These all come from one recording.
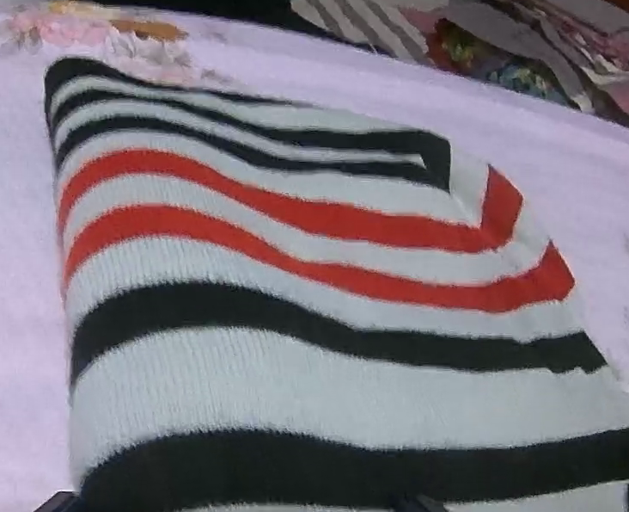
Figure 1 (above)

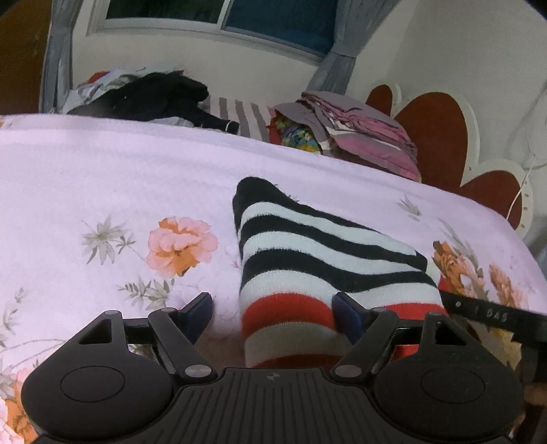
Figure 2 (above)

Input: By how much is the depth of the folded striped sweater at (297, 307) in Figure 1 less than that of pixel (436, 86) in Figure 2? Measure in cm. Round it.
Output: 83 cm
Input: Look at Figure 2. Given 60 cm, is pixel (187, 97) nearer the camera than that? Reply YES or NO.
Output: NO
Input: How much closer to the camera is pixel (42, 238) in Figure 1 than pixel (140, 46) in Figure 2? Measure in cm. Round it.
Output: 85 cm
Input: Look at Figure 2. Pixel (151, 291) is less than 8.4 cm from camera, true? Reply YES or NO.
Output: NO
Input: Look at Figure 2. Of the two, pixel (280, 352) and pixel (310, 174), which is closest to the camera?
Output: pixel (280, 352)
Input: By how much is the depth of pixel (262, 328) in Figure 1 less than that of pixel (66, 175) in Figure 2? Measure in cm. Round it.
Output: 3 cm
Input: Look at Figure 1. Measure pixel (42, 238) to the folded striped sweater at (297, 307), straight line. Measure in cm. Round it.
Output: approximately 12 cm
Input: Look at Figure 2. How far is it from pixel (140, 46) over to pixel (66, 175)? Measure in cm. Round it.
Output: approximately 157 cm
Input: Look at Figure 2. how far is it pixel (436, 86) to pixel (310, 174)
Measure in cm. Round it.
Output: approximately 131 cm
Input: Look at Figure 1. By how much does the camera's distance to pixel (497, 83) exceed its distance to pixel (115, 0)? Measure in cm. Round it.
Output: approximately 32 cm
